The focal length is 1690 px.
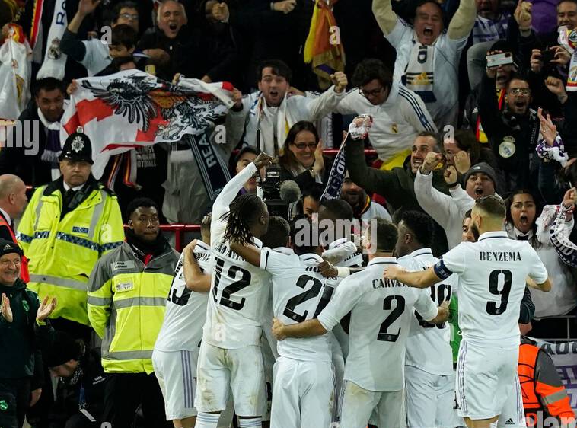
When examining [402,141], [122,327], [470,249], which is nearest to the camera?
[470,249]

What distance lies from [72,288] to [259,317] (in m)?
2.82

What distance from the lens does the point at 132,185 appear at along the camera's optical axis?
53.0 feet

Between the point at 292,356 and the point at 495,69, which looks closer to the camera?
the point at 292,356

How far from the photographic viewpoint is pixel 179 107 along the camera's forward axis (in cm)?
1569

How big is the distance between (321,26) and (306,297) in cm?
565

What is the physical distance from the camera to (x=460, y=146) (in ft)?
47.4

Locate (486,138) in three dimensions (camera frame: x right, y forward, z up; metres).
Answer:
(1.80, 15.38, 0.69)

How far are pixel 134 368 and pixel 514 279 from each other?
3.31 meters

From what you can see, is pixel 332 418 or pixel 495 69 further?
pixel 495 69

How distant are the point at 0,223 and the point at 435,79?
4.49 m

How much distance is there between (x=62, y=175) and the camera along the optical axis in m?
14.9

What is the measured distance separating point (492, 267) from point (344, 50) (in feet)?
20.9

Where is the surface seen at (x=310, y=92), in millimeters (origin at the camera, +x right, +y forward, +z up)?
(205, 15890, 1141)

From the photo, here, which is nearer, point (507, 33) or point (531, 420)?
point (531, 420)

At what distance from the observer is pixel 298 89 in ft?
54.1

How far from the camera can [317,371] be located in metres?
11.4

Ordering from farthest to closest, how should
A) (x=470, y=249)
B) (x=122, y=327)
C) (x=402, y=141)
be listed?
(x=402, y=141) → (x=122, y=327) → (x=470, y=249)

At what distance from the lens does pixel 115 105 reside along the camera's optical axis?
622 inches

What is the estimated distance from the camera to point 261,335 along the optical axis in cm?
1175

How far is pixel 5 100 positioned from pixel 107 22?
1432 mm

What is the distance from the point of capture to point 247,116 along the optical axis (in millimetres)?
15695

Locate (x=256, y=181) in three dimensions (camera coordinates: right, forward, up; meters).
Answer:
(-0.25, 13.13, 0.25)
